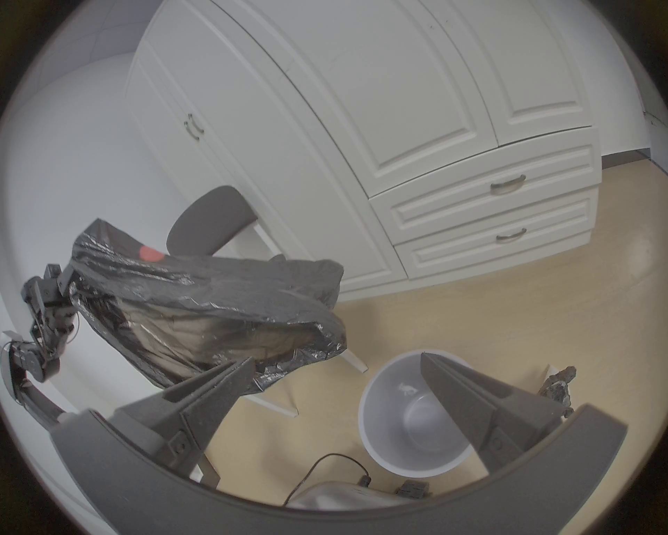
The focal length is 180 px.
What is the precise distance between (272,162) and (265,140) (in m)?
0.074

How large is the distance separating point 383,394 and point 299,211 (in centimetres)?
61.2

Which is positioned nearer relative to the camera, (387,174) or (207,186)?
(387,174)

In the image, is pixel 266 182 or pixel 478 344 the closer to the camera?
pixel 478 344

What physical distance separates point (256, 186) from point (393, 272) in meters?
0.621

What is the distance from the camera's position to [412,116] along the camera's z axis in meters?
0.337

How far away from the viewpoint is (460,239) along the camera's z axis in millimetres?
514

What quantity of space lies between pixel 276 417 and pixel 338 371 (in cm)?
34.9

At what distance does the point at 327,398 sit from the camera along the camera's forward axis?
581mm

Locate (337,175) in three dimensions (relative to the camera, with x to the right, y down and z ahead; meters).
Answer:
(0.012, -0.278, 0.503)

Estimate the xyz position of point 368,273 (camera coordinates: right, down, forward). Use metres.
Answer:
(0.147, 0.021, 0.745)

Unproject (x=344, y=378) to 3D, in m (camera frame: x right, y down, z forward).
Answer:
(0.043, 0.414, 0.613)

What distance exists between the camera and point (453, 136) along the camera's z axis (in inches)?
13.13

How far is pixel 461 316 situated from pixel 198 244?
994mm

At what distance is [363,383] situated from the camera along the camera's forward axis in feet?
1.831

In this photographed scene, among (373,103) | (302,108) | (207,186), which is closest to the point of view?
(373,103)

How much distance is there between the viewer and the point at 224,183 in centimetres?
62.6

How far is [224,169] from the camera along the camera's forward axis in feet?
1.911

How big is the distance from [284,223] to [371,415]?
674 mm

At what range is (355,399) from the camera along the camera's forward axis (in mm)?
527

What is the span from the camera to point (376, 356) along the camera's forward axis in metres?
0.616

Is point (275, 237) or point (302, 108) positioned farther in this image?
point (275, 237)

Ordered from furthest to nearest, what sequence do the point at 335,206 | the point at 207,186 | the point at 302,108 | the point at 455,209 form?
the point at 207,186, the point at 335,206, the point at 455,209, the point at 302,108
